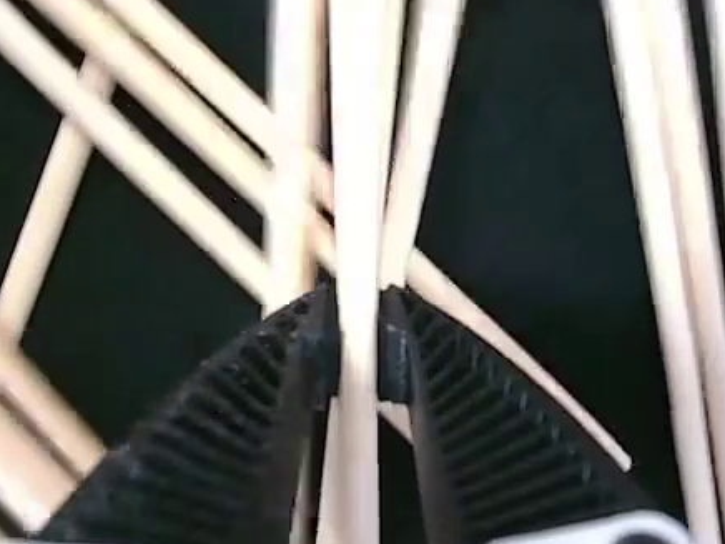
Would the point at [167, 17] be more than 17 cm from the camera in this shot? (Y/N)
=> N
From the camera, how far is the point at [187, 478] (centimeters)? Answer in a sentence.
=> The estimated depth of the point at [187, 478] from the camera is 9.5 cm.
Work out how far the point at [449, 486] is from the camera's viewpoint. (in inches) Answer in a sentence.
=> The depth of the point at [449, 486] is 3.6 in.
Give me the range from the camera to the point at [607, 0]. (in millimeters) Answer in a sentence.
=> In camera coordinates, the point at [607, 0] has a depth of 118 mm.
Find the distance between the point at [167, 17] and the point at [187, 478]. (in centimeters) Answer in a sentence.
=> The actual distance between the point at [167, 17] and the point at [187, 478] is close to 7.5 cm.
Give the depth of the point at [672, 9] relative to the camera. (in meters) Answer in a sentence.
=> The point at [672, 9] appears at a camera distance of 0.117 m.
